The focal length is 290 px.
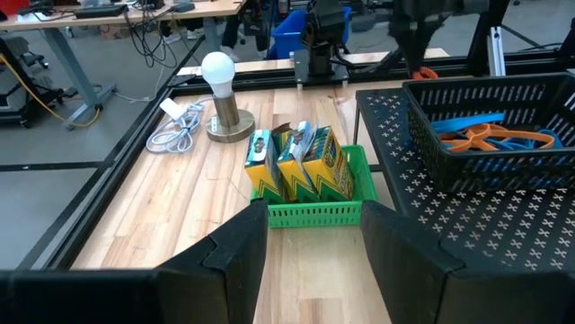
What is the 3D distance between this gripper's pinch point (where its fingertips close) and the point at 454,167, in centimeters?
15.4

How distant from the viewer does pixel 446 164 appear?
0.700ft

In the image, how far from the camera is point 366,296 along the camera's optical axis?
315 millimetres

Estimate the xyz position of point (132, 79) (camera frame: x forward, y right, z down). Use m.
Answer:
(2.928, -1.597, -0.862)

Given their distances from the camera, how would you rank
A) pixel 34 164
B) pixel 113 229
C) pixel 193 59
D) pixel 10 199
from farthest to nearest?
pixel 193 59 → pixel 34 164 → pixel 10 199 → pixel 113 229

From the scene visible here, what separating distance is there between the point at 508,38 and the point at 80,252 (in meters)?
3.774

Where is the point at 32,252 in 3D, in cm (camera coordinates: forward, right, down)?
(142.4, -127.3, 43.3)

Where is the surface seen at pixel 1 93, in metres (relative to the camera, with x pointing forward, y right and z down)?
(2.140, -2.141, -0.531)

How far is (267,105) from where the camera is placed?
0.649m

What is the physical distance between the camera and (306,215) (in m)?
0.370

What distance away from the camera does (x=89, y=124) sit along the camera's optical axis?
2.321 meters

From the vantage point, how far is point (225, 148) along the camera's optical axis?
541mm

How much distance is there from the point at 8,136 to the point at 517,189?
317.6 centimetres

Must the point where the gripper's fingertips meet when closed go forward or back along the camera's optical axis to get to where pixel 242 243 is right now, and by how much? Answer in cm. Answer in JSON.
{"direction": "back", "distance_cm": 3.7}

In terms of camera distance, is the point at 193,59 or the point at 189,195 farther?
the point at 193,59

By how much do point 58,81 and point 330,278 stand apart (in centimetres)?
349.8

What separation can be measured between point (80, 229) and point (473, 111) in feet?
1.670

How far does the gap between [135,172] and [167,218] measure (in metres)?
0.143

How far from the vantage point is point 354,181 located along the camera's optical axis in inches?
16.63

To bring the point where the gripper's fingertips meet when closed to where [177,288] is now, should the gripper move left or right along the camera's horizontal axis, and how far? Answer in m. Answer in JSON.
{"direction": "left", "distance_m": 0.026}

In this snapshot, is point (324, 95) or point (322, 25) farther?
point (324, 95)

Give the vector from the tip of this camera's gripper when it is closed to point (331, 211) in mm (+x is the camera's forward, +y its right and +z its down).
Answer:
(255, 41, 40)

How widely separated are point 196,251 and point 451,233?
0.668ft

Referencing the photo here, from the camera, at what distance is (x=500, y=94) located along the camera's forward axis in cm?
28.0

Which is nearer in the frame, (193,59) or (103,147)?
(103,147)

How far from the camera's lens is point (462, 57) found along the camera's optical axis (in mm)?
707

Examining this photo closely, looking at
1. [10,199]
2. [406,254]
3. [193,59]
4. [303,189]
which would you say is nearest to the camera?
[406,254]
